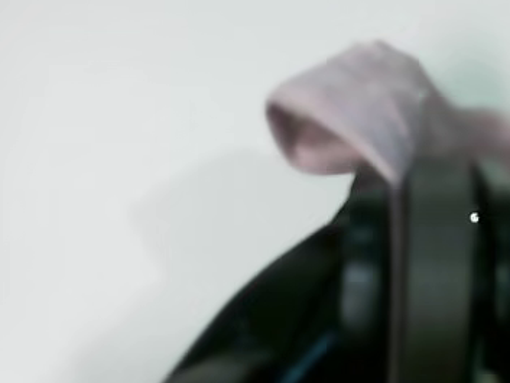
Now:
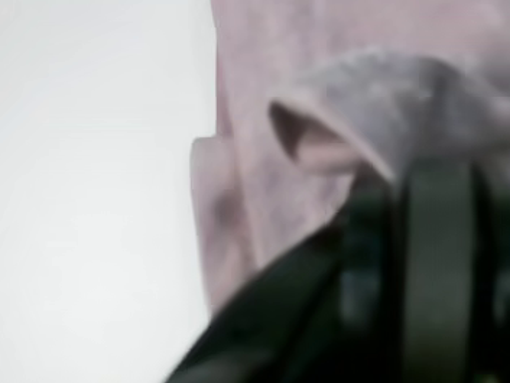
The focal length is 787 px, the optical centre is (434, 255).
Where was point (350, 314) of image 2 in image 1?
on the gripper
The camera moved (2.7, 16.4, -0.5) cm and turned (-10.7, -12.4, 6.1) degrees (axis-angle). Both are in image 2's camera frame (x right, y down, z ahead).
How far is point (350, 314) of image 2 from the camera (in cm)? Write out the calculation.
In image 1: it moves with the camera, so can't triangulate
Depth: about 9.2 cm
